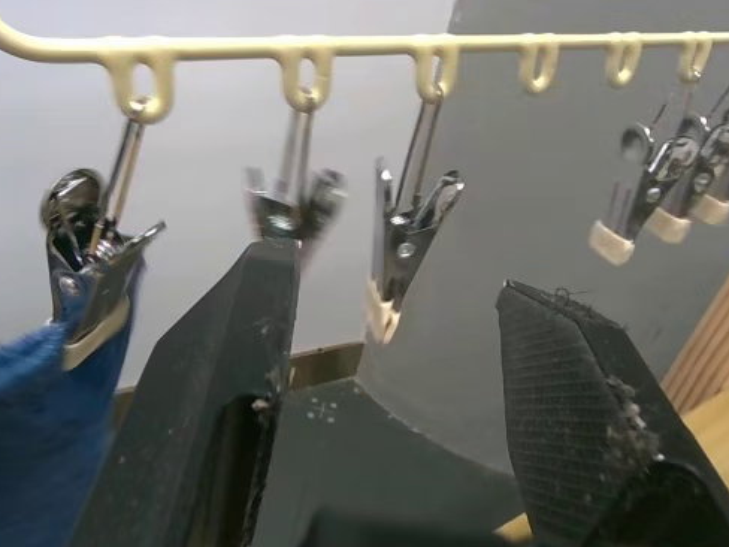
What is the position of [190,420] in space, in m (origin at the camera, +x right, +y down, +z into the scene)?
(-0.018, 0.015, 0.061)

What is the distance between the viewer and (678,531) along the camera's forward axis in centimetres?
6.4

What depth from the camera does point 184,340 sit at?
0.073 meters

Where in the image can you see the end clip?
(93, 256)

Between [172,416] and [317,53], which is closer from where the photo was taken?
[172,416]

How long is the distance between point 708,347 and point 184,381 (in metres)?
0.621

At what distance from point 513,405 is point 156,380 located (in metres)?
0.054

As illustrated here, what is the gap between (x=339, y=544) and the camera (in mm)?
45

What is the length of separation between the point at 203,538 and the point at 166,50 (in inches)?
4.56

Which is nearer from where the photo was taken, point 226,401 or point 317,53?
point 226,401

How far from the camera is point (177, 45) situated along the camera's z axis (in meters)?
0.140

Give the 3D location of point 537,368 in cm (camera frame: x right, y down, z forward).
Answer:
(2.5, 1.4, 8.7)

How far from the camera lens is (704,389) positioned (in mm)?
582

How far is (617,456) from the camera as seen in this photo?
67 mm

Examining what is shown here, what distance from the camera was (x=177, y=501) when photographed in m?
0.053

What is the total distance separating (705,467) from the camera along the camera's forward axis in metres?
0.063

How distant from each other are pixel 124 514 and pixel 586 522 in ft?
0.164

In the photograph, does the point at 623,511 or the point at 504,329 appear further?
the point at 504,329
